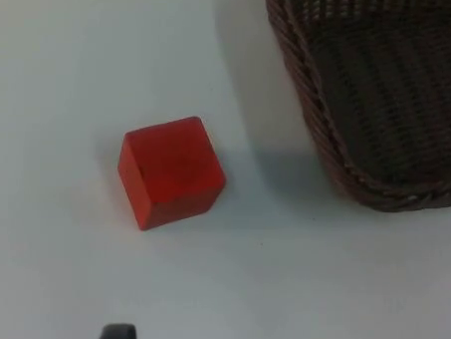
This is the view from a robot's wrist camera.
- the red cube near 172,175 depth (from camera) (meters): 0.358
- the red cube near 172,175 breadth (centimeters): 6.3
